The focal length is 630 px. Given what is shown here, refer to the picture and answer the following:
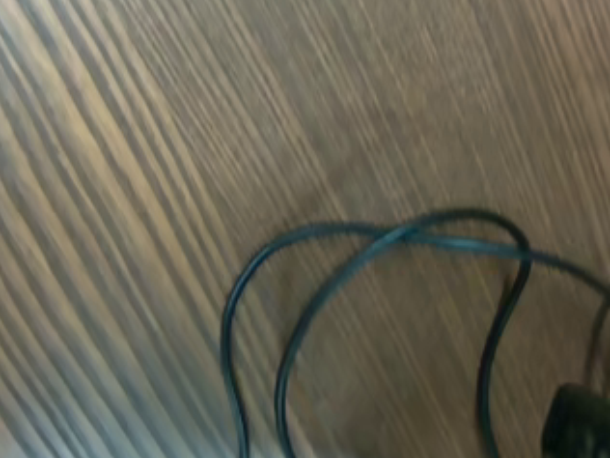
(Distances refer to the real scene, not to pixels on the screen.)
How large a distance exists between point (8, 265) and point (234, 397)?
0.088 metres

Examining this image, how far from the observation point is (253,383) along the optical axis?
221 mm

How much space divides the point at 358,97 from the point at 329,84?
11 millimetres

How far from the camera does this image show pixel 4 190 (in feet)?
0.591

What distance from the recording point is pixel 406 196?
214 mm

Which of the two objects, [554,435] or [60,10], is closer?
[554,435]

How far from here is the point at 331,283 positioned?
0.216 metres

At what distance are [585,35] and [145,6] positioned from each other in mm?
145

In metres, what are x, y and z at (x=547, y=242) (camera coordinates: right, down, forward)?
(0.087, 0.004, 0.234)

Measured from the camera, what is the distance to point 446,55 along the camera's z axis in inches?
7.98

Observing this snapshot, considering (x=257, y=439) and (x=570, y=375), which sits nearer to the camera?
(x=257, y=439)

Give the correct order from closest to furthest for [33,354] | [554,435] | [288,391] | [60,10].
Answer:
[554,435], [60,10], [33,354], [288,391]

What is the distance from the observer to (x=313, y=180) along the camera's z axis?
0.204m

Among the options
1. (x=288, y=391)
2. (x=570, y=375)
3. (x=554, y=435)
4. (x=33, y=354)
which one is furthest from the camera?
(x=570, y=375)

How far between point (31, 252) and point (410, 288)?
0.127 m

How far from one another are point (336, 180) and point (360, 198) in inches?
0.41

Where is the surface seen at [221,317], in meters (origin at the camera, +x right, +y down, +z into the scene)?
(-0.029, 0.029, 0.210)

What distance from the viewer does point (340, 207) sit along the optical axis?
209 mm

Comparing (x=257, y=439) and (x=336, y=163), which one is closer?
(x=336, y=163)

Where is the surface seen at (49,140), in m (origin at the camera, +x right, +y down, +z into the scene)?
(-0.076, -0.026, 0.179)

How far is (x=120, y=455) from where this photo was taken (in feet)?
0.710

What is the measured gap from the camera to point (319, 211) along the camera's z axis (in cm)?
20.8

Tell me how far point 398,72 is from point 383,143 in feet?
0.076
